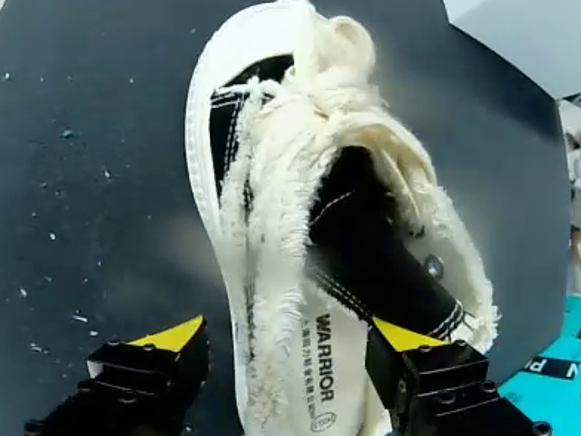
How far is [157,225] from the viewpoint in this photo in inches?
5.78

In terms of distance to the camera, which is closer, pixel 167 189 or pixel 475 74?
pixel 167 189

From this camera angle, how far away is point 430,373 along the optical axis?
68mm

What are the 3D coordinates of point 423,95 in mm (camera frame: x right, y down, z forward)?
(105, -96, 218)

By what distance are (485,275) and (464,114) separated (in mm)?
146

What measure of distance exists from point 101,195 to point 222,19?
0.409 ft

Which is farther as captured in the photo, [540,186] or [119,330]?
[540,186]

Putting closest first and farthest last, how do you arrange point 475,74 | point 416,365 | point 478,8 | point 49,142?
point 416,365 → point 49,142 → point 478,8 → point 475,74

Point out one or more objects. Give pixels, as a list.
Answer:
- shoe [320, 232]

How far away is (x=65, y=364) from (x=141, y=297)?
6.3cm

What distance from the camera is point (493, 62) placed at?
26.9 centimetres

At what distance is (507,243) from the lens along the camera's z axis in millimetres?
257

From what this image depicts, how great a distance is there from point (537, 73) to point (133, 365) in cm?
49.1

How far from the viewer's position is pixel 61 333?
0.407 feet

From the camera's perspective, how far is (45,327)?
0.12m

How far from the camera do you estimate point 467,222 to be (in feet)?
0.76

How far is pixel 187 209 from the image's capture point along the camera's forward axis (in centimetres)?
15.3

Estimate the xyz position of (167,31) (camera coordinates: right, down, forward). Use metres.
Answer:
(-0.072, -0.108, 0.149)
